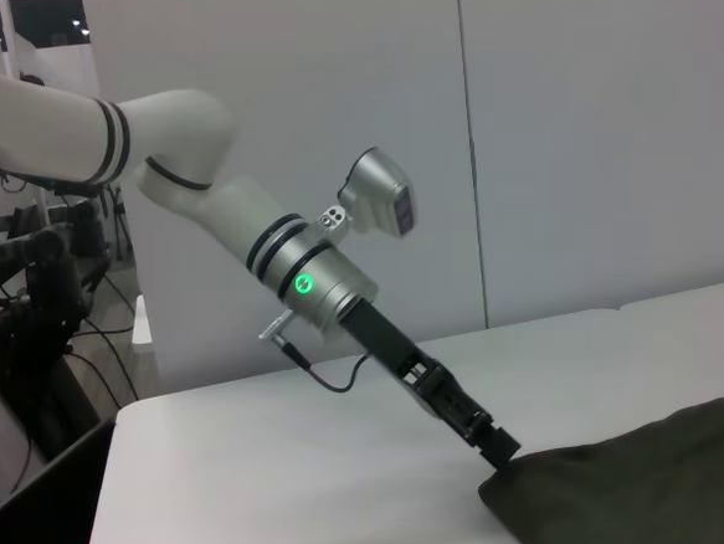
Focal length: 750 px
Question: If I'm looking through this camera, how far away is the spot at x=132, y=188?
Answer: Around 0.798 metres

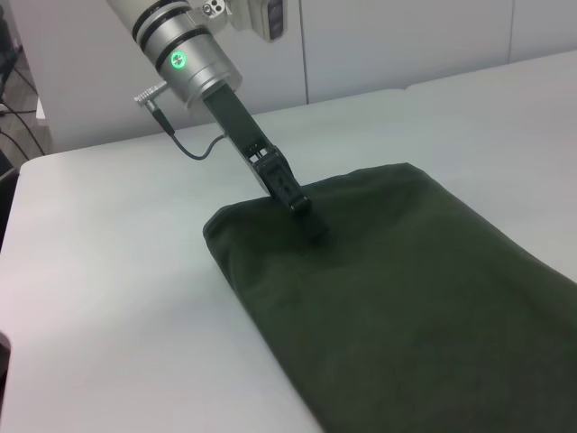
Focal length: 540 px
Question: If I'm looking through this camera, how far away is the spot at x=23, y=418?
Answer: Around 0.358 metres

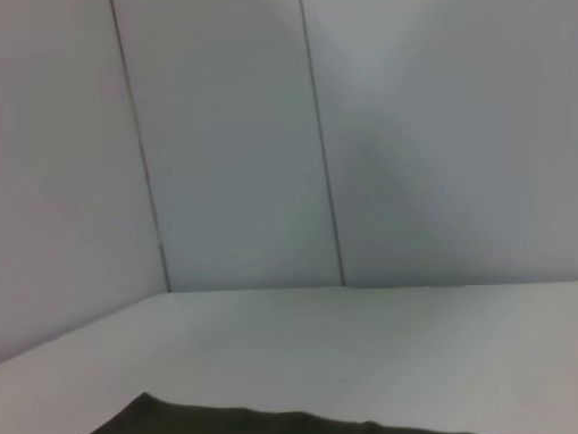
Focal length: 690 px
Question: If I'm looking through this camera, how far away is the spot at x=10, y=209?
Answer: Around 1.012 metres

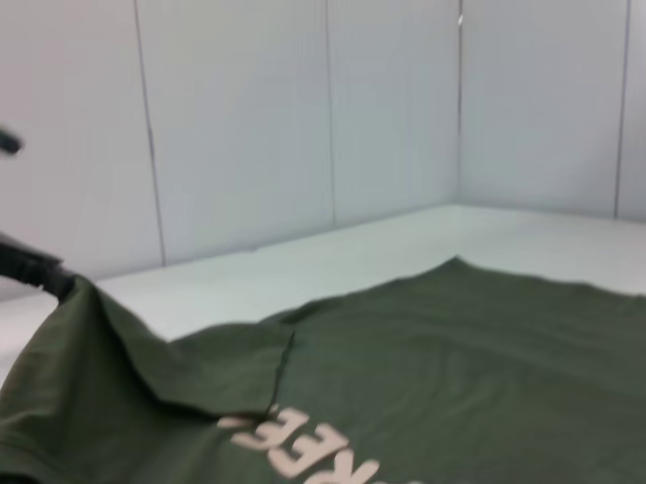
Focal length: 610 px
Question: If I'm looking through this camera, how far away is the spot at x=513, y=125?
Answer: Around 1.328 metres

